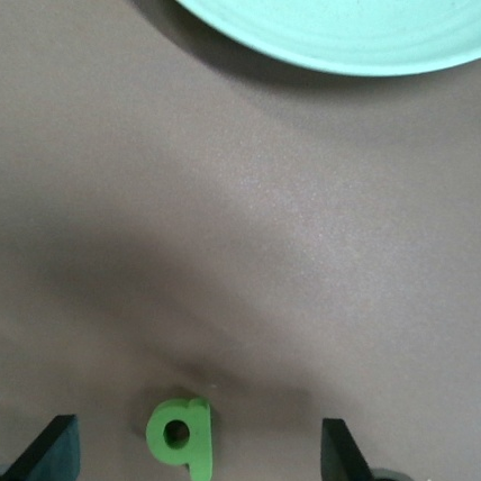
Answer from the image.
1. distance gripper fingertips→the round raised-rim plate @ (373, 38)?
Roughly 15.6 cm.
